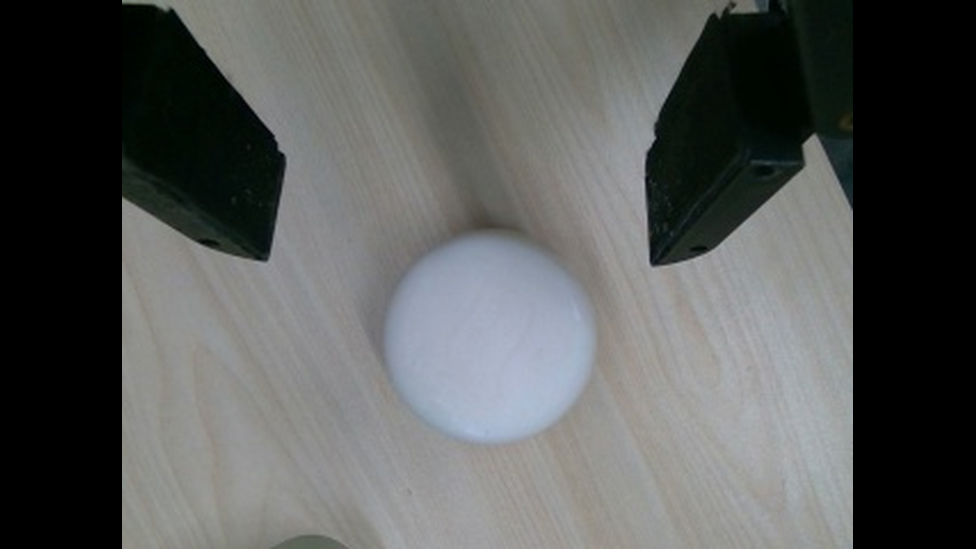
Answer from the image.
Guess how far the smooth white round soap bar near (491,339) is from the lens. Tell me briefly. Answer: About 14.7 cm from the camera.
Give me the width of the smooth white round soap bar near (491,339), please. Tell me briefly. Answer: roughly 6.3 cm
